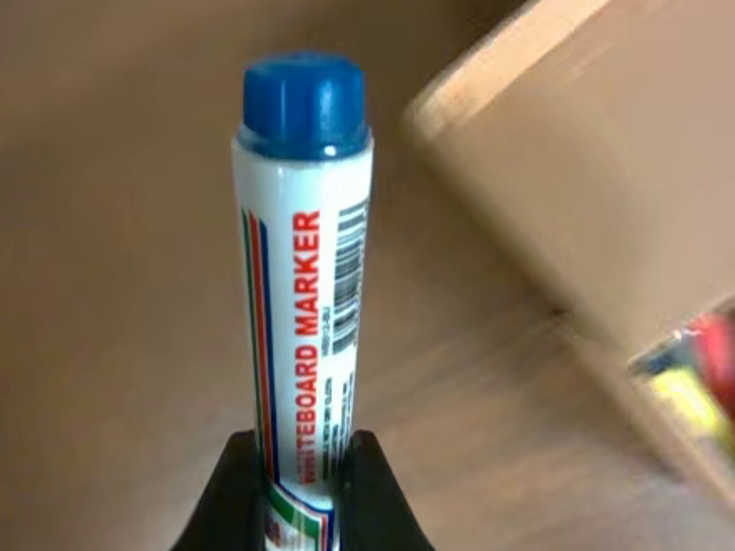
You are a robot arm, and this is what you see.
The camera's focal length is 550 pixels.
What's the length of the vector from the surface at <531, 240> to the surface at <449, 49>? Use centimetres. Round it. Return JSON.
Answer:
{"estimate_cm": 13}
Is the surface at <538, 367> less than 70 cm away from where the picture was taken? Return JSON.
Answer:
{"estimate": true}
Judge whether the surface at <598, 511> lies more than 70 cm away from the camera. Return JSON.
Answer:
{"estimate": false}
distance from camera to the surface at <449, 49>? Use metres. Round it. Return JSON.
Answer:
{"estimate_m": 0.31}
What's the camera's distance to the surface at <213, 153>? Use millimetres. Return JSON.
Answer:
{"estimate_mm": 322}
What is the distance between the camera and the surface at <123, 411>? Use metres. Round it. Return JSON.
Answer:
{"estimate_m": 0.35}
